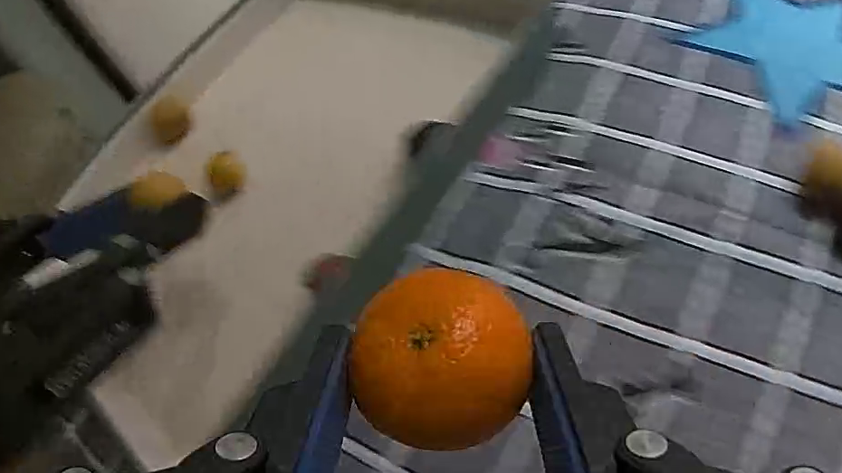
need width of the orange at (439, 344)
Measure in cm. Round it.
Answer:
4
